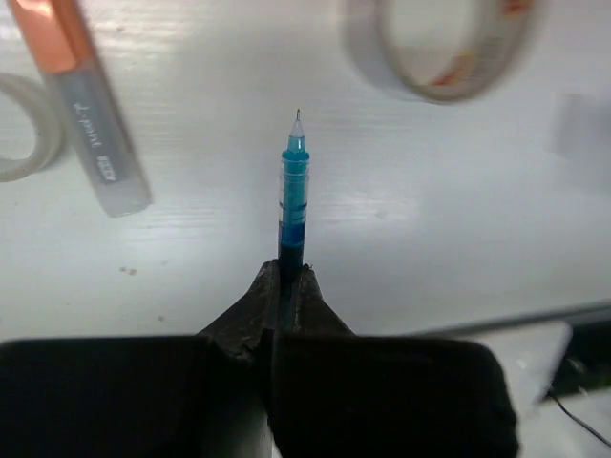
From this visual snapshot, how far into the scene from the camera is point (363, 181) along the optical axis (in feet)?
0.79

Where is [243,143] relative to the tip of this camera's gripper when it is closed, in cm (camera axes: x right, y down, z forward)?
(-2.9, -6.7, 6.3)

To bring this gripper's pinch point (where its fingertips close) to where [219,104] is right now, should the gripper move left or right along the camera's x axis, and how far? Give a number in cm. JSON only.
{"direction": "left", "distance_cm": 4.0}

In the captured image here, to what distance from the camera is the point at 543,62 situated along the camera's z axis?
0.782 feet

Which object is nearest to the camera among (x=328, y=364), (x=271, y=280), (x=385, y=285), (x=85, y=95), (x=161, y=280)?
(x=328, y=364)

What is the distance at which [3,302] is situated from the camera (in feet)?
0.71

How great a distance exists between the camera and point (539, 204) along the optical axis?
0.939ft

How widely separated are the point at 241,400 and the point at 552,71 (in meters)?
0.28

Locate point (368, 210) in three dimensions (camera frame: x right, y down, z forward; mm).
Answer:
(42, -15, 251)

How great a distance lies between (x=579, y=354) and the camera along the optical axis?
0.37m

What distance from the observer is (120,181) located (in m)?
0.20

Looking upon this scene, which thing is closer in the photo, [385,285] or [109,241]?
[109,241]

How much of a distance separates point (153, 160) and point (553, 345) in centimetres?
38.5

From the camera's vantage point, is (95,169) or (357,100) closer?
(95,169)

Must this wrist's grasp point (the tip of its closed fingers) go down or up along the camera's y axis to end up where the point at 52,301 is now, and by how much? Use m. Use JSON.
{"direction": "down", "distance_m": 0.025}

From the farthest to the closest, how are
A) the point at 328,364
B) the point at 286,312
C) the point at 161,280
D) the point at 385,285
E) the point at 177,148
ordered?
the point at 385,285 → the point at 161,280 → the point at 177,148 → the point at 286,312 → the point at 328,364

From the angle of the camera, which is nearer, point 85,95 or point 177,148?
point 85,95

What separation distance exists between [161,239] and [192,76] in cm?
9.5

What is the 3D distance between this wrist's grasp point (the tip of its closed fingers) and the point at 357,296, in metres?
0.14

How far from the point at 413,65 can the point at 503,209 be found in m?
0.13

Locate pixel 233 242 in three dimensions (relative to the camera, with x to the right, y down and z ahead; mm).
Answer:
(-45, 7, 236)

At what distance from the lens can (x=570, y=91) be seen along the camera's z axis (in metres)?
0.25

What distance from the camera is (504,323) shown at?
0.33 metres

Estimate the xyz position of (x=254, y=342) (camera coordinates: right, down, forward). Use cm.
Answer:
(-1.0, 2.2, 7.5)

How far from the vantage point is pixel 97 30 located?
6.87 inches

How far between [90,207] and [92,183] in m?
0.02

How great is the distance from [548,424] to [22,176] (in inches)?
21.56
